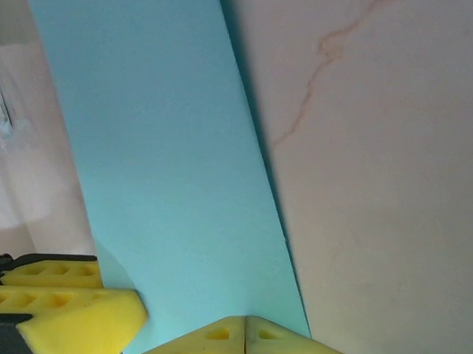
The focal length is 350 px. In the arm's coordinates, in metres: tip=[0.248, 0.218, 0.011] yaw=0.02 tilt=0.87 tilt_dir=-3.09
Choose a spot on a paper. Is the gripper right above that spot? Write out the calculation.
Paper: at (162, 171)
Going straight down, the gripper lands at: (253, 329)
Error right in the picture ≈ -0.034 m
Error up in the picture ≈ 0.037 m
Picture right, in the arm's axes = (cos(yaw), sin(yaw)) = (cos(0.02), sin(0.02)) = (1.000, 0.020)
Picture up, in the arm's axes = (-sin(yaw), cos(yaw)) = (-0.020, 1.000)
Move = error right · picture right + error up · picture up = -0.034 · (1.000, 0.020) + 0.037 · (-0.020, 1.000) = (-0.035, 0.036) m
Goal = tip + move = (0.248, 0.218) + (-0.035, 0.036) = (0.213, 0.254) m
Distance to move = √((-0.035)² + 0.036²) = 0.050 m
Lined up (within 0.02 m)? 0.050 ≥ 0.02, so no
